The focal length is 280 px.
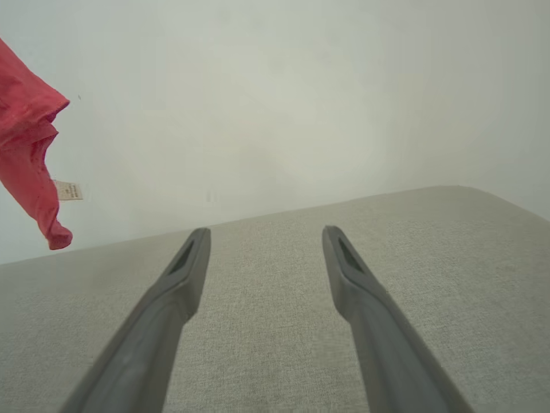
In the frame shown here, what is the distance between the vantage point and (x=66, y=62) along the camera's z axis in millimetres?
520

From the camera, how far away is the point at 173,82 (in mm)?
536

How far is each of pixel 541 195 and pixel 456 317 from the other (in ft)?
2.020

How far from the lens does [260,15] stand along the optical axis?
19.89 inches

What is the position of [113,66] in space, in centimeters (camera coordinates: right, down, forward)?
(-29.6, -25.6, 52.5)

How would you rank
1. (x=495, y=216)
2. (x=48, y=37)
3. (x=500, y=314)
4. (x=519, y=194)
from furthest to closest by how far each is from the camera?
1. (x=519, y=194)
2. (x=48, y=37)
3. (x=495, y=216)
4. (x=500, y=314)

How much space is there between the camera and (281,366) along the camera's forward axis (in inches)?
7.83

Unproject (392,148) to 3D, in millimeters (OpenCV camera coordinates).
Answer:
(244, -119, 581)

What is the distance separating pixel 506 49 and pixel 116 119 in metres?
0.755

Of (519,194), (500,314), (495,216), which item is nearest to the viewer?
(500,314)

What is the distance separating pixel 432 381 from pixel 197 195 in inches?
23.37

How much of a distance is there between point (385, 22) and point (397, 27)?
2.3cm

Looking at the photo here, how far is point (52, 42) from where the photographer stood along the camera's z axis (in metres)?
0.509

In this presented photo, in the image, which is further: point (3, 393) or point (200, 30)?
point (200, 30)

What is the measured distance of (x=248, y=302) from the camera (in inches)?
10.39

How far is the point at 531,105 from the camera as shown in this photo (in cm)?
55.1

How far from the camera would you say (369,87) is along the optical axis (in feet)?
1.787

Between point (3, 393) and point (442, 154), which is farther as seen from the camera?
point (442, 154)

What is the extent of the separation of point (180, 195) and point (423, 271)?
495 mm

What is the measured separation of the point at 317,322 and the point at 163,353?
0.184 meters

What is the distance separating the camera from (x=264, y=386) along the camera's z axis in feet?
0.617

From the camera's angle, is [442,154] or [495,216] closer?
[495,216]

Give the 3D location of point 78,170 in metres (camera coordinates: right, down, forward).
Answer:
(-0.410, -0.076, 0.584)
